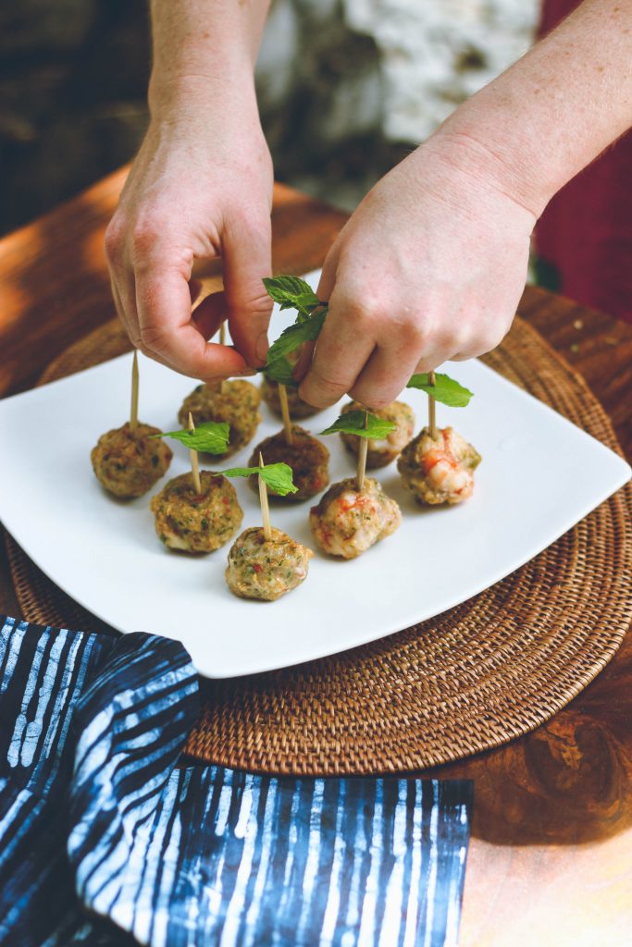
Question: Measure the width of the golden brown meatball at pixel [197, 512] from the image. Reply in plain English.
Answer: The width of the golden brown meatball at pixel [197, 512] is 1.4in.

